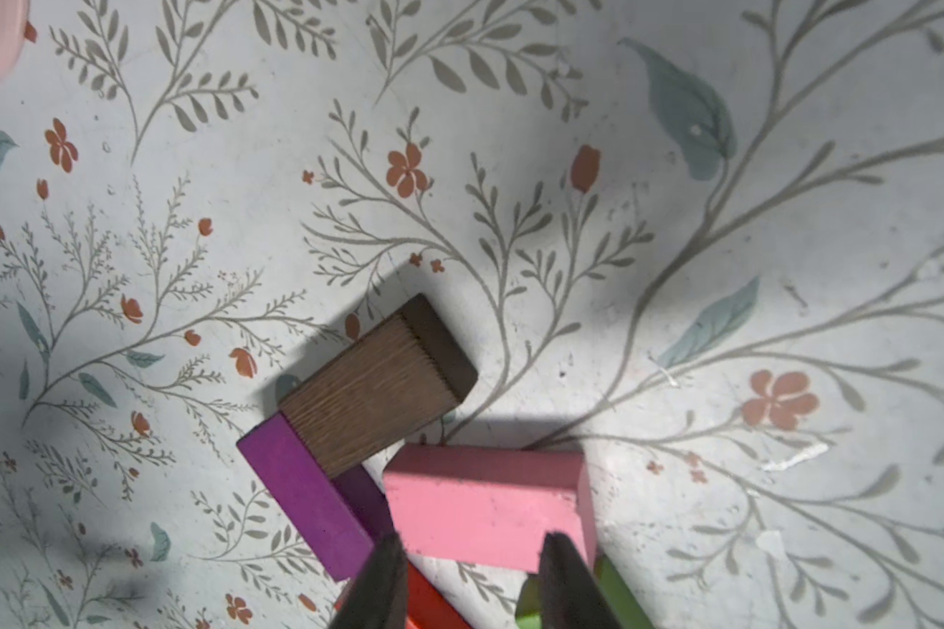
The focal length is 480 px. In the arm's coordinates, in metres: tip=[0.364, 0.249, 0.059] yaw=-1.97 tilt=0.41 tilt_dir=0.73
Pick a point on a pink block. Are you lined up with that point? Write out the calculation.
Pink block: pixel (478, 503)
Spot straight below the gripper: (543, 425)
Gap right in the picture ≈ -0.013 m
Gap up in the picture ≈ -0.014 m
Picture right, in the arm's axes = (cos(yaw), sin(yaw)) = (cos(-1.97), sin(-1.97)) = (-0.389, -0.921)
Picture up, in the arm's axes = (-sin(yaw), cos(yaw)) = (0.921, -0.389)
Move = gap right × picture right + gap up × picture up = -0.013 × (-0.389, -0.921) + (-0.014) × (0.921, -0.389) = (-0.008, 0.017) m
New position = tip + move = (0.364, 0.249) + (-0.008, 0.017) = (0.356, 0.266) m
Distance to move = √((-0.008)² + 0.017²) = 0.019 m
Lined up (within 0.02 m)? 0.019 < 0.02, so yes
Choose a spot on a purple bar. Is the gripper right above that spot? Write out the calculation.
Purple bar: pixel (320, 512)
Spot straight below the gripper: (543, 425)
Gap right in the picture ≈ -0.071 m
Gap up in the picture ≈ -0.038 m
Picture right, in the arm's axes = (cos(yaw), sin(yaw)) = (cos(-1.97), sin(-1.97)) = (-0.389, -0.921)
Picture up, in the arm's axes = (-sin(yaw), cos(yaw)) = (0.921, -0.389)
Move = gap right × picture right + gap up × picture up = -0.071 × (-0.389, -0.921) + (-0.038) × (0.921, -0.389) = (-0.007, 0.080) m
New position = tip + move = (0.364, 0.249) + (-0.007, 0.080) = (0.357, 0.329) m
Distance to move = √((-0.007)² + 0.080²) = 0.080 m
Lined up (within 0.02 m)? 0.080 ≥ 0.02, so no
